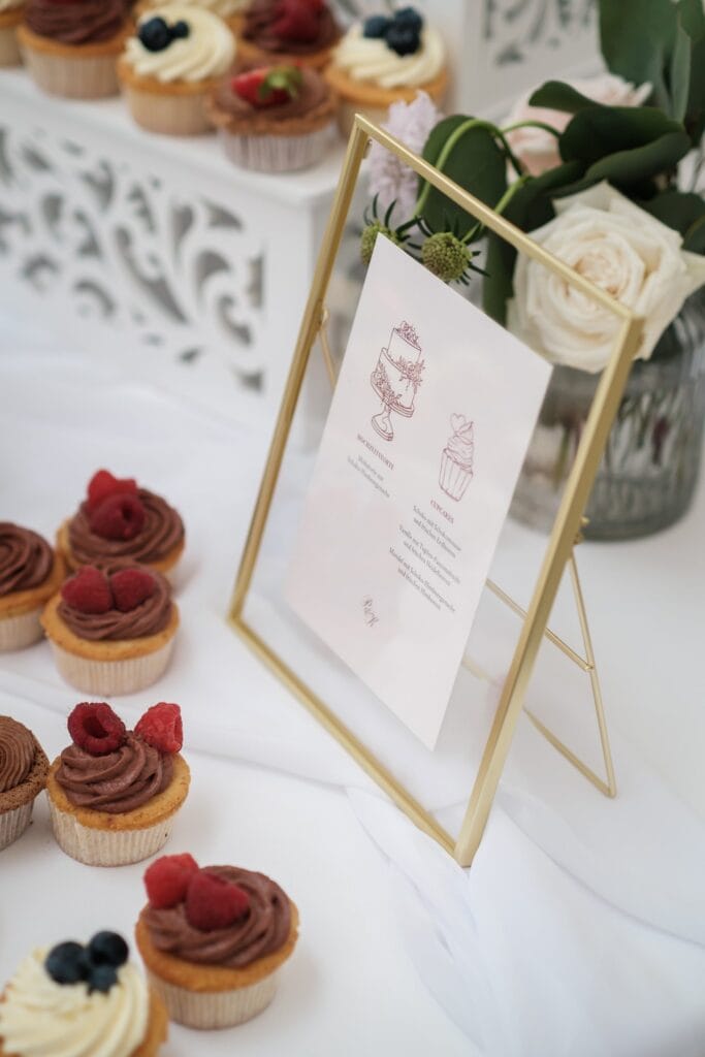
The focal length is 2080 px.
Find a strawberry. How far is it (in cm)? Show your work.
Position in the image: (267, 86)
Edges: (232, 89), (300, 82)
Span in the image = sqrt((300 - 232)^2 + (89 - 82)^2) = 68 px
True span ≈ 3.8 cm
Depth = focal length * true span / span in the image = 2080 * 3.8 / 68 = 116.2 cm
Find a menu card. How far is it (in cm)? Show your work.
Position in the image: (412, 486)
Edges: (387, 706), (438, 279)
Span in the image = sqrt((438 - 387)^2 + (706 - 279)^2) = 430 px
True span ≈ 18.8 cm
Depth = focal length * true span / span in the image = 2080 * 18.8 / 430 = 90.9 cm
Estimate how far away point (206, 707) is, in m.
0.995
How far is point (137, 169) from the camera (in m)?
1.224
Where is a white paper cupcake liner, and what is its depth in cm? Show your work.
Position in the image: (215, 1003)
Edges: (164, 1003), (270, 1000)
Span in the image = sqrt((270 - 164)^2 + (1003 - 1000)^2) = 106 px
True span ≈ 4.3 cm
Depth = focal length * true span / span in the image = 2080 * 4.3 / 106 = 84.4 cm
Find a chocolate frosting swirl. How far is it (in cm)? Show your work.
Position in the image: (232, 937)
Edges: (152, 941), (291, 909)
Span in the image = sqrt((291 - 152)^2 + (941 - 909)^2) = 143 px
True span ≈ 5.7 cm
Depth = focal length * true span / span in the image = 2080 * 5.7 / 143 = 82.9 cm
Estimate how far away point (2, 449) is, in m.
1.206
